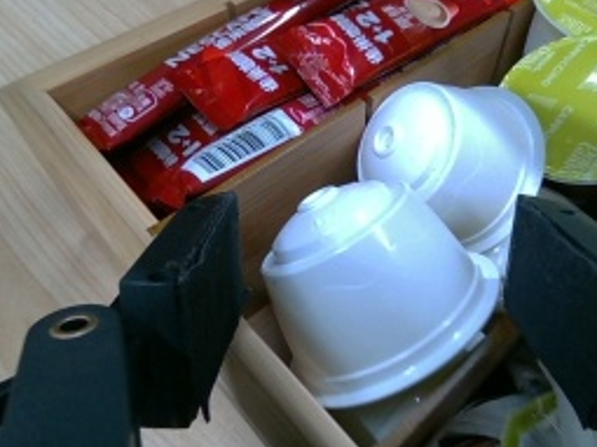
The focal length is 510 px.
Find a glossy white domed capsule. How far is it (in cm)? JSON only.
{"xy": [378, 286], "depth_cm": 8.8}
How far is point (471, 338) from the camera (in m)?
0.093
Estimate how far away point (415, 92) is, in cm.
13.7
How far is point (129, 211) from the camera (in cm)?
12.3
